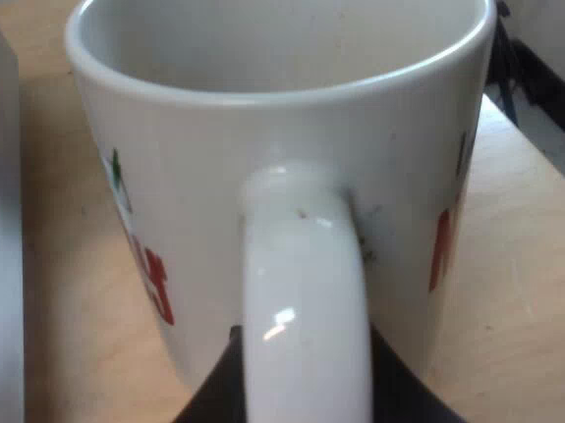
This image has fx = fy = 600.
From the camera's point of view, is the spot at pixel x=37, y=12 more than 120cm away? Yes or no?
No
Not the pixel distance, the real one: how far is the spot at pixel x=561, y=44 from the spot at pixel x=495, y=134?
Straight line: 120.8cm.
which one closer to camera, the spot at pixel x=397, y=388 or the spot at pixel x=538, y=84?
The spot at pixel x=397, y=388 is closest.
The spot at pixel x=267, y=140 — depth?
Maybe 9.6cm.
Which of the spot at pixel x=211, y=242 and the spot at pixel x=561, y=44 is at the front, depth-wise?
The spot at pixel x=211, y=242 is closer.
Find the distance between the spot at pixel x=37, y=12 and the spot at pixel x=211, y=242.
Straight line: 48.7cm.
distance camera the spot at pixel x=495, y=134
33.3cm or so.
